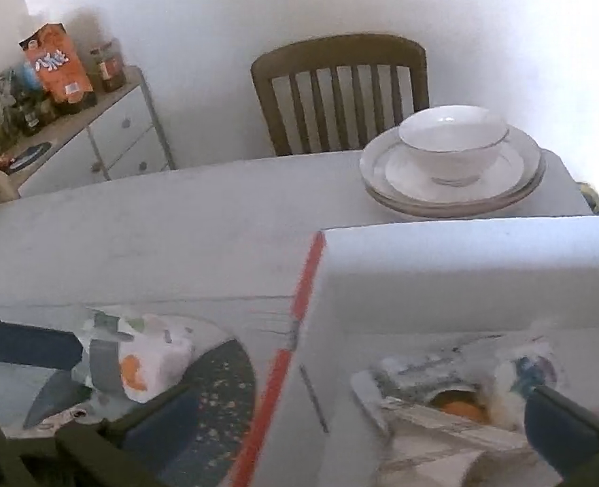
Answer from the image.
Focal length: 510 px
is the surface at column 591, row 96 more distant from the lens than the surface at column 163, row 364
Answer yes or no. Yes
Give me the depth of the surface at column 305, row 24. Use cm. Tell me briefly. Around 121.7 centimetres.
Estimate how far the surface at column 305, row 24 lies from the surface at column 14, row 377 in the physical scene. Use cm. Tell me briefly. approx 106.5 centimetres
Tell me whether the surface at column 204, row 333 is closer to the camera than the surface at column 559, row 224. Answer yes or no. No
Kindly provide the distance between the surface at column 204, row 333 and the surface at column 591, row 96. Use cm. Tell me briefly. approx 118.3 centimetres
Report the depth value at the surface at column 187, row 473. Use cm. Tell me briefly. Roughly 34.5 centimetres.
